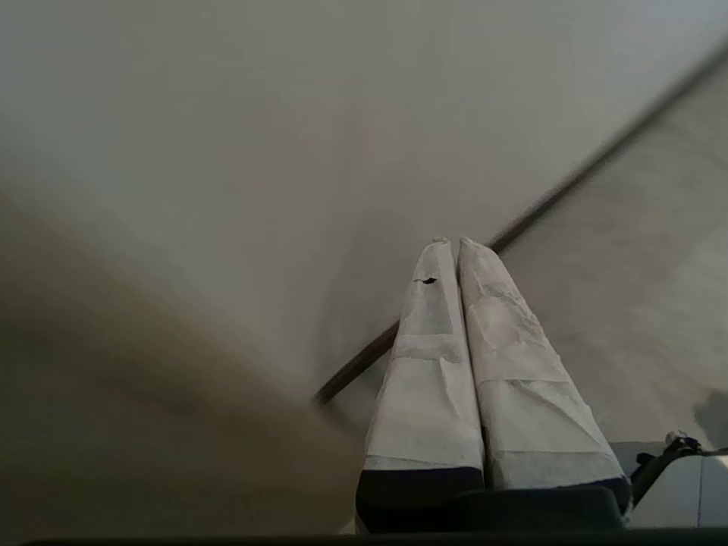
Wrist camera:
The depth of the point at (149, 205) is 42.9 cm.
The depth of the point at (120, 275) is 42.5 cm.
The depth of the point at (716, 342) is 70.3 cm.
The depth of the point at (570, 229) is 81.2 cm.
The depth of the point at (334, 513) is 66.5 cm.
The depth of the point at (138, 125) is 36.1 cm.
